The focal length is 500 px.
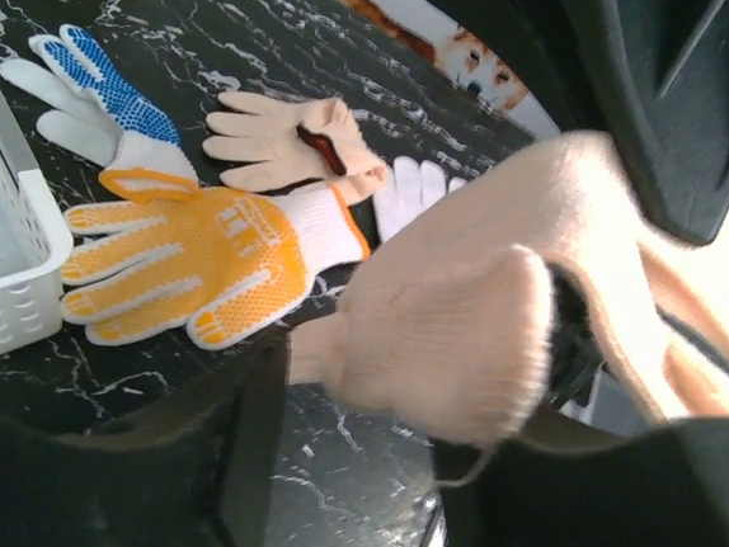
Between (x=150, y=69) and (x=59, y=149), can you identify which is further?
(x=150, y=69)

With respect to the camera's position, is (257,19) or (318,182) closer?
(318,182)

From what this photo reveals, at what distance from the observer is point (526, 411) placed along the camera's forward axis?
7.9cm

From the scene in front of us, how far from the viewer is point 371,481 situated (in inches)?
12.71

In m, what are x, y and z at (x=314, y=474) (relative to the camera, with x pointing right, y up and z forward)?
(-0.032, -0.126, 0.312)

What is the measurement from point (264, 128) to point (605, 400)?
38.8cm

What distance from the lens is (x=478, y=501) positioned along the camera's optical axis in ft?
0.202

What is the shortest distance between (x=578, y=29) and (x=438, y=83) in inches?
21.08

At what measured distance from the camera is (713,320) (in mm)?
108

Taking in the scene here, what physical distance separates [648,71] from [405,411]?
94mm

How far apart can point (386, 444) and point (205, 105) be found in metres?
0.333

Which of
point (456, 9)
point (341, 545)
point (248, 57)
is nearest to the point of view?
point (456, 9)

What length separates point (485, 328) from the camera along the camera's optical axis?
0.087 metres

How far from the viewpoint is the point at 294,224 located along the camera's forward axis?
15.40 inches

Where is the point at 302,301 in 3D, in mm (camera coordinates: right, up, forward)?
(-46, -21, 376)

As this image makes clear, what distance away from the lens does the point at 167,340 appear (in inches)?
12.67

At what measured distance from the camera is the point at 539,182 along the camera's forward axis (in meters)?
0.106

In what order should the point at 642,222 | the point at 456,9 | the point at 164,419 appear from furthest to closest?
1. the point at 456,9
2. the point at 642,222
3. the point at 164,419

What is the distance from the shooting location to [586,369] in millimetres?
436

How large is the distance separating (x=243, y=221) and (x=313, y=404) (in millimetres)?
142

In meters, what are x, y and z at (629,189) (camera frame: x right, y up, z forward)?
(0.058, 0.018, 0.109)

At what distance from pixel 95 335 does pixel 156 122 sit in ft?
0.569
